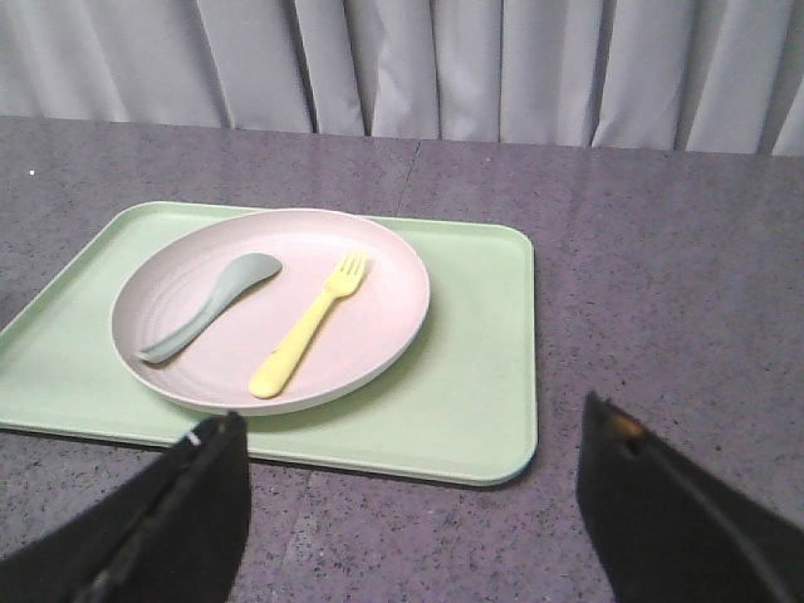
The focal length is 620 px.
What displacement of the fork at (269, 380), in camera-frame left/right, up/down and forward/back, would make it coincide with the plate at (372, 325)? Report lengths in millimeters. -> 66 right; 33 up; 49 forward
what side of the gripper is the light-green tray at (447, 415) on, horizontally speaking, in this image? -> right
